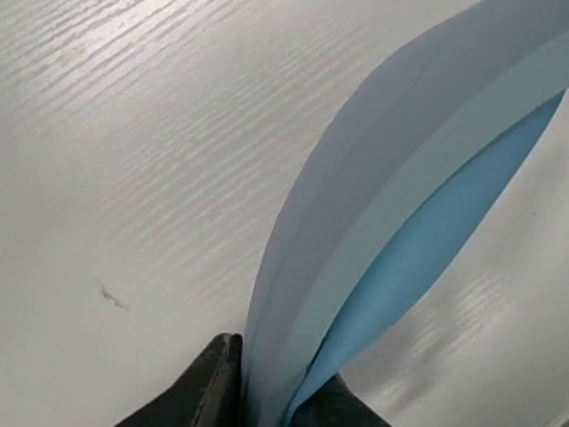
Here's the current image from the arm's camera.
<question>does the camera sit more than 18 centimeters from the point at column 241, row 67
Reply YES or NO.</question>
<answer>YES</answer>
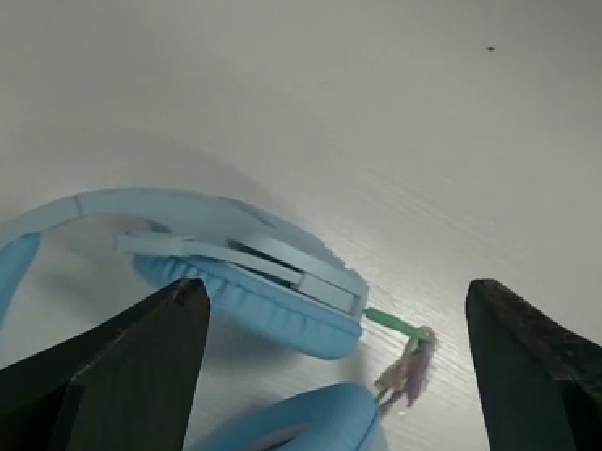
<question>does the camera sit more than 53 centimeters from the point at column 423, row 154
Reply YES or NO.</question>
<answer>NO</answer>
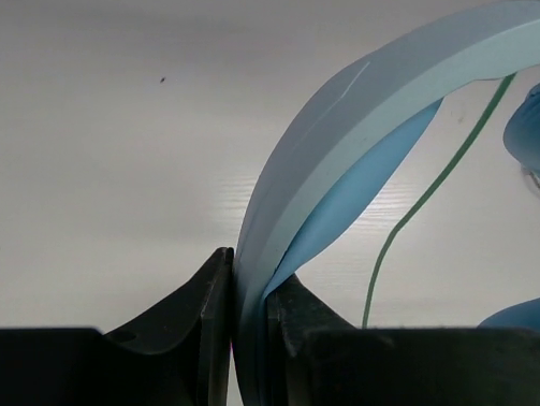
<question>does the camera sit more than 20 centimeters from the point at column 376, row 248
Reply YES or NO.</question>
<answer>YES</answer>
